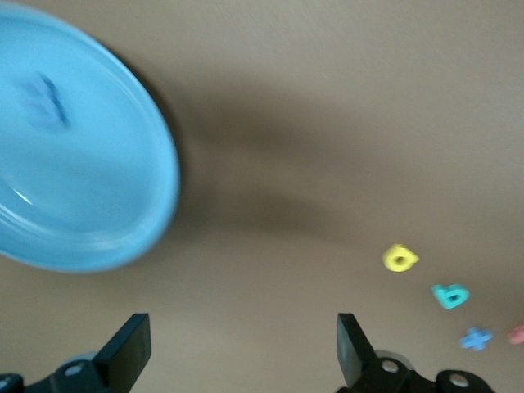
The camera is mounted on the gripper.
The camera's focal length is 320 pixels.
Question: please estimate depth for the blue plate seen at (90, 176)
A) 10.1 inches
B) 5.0 inches
Answer: A

Question: How much should the hand move in the plane perpendicular to the gripper's axis to point right at the blue plate?
A) left 5.2 inches; down 2.9 inches
B) right 5.2 inches; down 2.9 inches
C) left 5.2 inches; up 2.9 inches
D) right 5.2 inches; up 2.9 inches
Answer: C

